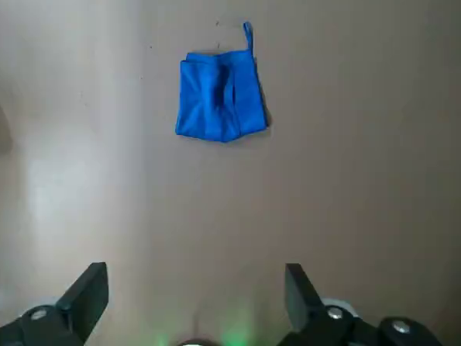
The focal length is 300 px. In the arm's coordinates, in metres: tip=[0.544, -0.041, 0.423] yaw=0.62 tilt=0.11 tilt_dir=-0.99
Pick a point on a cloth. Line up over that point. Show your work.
Cloth: at (221, 105)
Going straight down, the gripper lands at: (211, 140)
Error right in the image ~ 0.018 m
Error up in the image ~ 0.062 m
Image right, in the arm's axes = (cos(yaw), sin(yaw)) = (cos(0.62), sin(0.62)) = (0.814, 0.581)
Image up, in the arm's axes = (-sin(yaw), cos(yaw)) = (-0.581, 0.814)
Move = error right * image right + error up * image up = 0.018 * (0.814, 0.581) + 0.062 * (-0.581, 0.814) = (-0.021, 0.061) m
Target = tip + move = (0.544, -0.041) + (-0.021, 0.061) = (0.523, 0.020) m
Distance to move = sqrt((-0.021)**2 + 0.061**2) = 0.065 m
Already lined up (within 0.02 m)? 0.065 >= 0.02, so no
